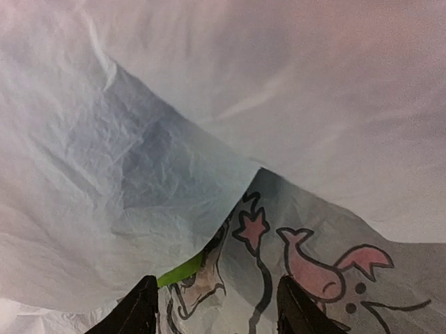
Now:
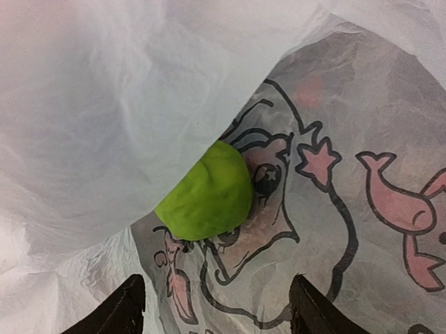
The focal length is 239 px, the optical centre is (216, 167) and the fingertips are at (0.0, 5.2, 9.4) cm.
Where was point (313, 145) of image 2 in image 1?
[251, 213]
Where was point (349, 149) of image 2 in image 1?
[276, 221]
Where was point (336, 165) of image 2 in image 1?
[264, 235]
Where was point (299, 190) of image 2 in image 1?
[232, 252]
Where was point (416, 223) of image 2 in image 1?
[326, 292]
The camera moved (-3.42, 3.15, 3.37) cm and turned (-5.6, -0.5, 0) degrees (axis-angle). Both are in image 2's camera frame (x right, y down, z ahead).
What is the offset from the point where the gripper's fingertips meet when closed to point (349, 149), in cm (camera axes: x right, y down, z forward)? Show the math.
In image 1: (276, 221)
Lens distortion: too large to triangulate
Estimated depth ≈ 12.1 cm
Right of the camera ≈ 7.5 cm
Down from the camera ≈ -1.0 cm
Offset = (right, down, depth) - fingertips = (7.5, -1.0, 12.1) - (0.0, 5.2, 9.4) = (7.5, -6.2, 2.7) cm
Between the fingers? no
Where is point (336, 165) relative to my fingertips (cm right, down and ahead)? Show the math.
In image 1: (264, 235)
Lens distortion: too large to triangulate
Estimated depth ≈ 12.5 cm
Right of the camera ≈ 6.8 cm
Down from the camera ≈ -0.1 cm
Offset = (right, down, depth) - fingertips = (6.8, -0.1, 12.5) - (0.0, 5.2, 9.4) = (6.8, -5.3, 3.1) cm
Between the fingers? no
